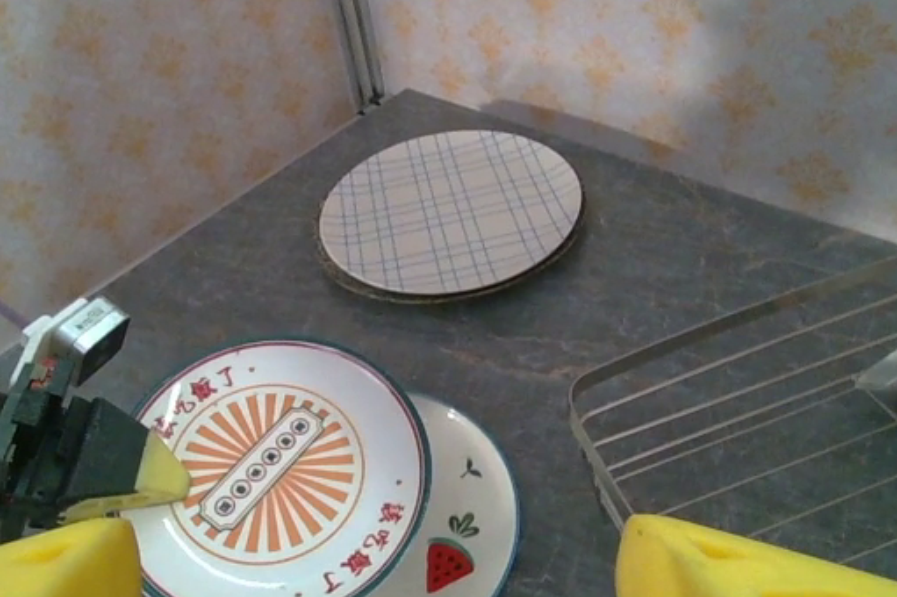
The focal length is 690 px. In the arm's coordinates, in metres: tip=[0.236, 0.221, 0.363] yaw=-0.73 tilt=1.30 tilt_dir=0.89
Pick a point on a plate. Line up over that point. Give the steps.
Plate: at (448, 582)
Spot straight below the gripper: below the image
Offset right in the image ~ -0.019 m
Offset up in the image ~ 0.151 m
Image right, in the arm's axes = (cos(yaw), sin(yaw)) = (cos(-0.73), sin(-0.73)) = (0.745, -0.667)
Image up, in the arm's axes = (-sin(yaw), cos(yaw)) = (0.667, 0.745)
Move = offset right * image right + offset up * image up = -0.019 * (0.745, -0.667) + 0.151 * (0.667, 0.745) = (0.087, 0.125) m
Target = tip + move = (0.236, 0.221) + (0.087, 0.125) = (0.323, 0.346) m
Distance to move = sqrt(0.087**2 + 0.125**2) = 0.152 m
Lined up before moving (within 0.02 m)? 0.152 >= 0.02, so no
